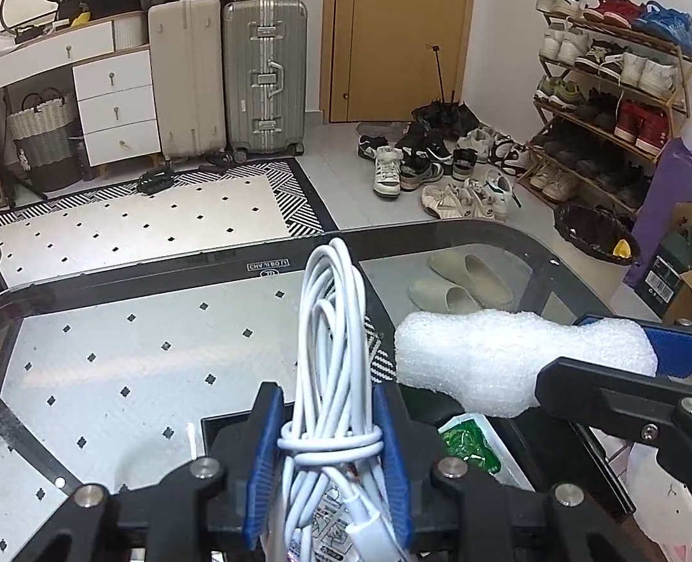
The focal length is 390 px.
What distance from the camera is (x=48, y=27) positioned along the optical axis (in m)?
1.02

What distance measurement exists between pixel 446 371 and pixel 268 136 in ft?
5.45

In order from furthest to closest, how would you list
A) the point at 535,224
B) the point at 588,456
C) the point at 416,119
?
the point at 416,119, the point at 535,224, the point at 588,456

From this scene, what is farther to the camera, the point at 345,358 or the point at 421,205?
the point at 421,205

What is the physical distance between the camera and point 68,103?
1250 mm

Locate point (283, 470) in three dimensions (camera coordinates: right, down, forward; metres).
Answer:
(-0.016, 0.049, 0.092)

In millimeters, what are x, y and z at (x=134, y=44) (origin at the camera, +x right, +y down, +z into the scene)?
(-842, -968, 1198)

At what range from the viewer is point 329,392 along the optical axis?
10.0 centimetres

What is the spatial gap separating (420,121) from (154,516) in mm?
2195

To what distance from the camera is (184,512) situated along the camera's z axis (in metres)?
0.06

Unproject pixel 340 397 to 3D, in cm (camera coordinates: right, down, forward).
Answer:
(-0.1, 3.0, 10.0)

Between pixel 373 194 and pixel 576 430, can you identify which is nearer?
pixel 576 430

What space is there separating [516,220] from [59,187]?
200.0cm

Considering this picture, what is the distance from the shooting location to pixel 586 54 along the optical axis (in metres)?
1.12

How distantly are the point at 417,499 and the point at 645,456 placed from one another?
279 millimetres

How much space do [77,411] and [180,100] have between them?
1.51m

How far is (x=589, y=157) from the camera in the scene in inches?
52.17

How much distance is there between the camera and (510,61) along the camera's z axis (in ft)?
5.87

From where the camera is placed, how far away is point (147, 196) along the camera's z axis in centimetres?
137.4

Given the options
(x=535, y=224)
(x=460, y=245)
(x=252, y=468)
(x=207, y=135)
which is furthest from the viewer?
(x=207, y=135)

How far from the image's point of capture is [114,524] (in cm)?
5.7

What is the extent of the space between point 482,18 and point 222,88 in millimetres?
1597

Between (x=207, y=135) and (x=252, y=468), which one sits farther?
(x=207, y=135)
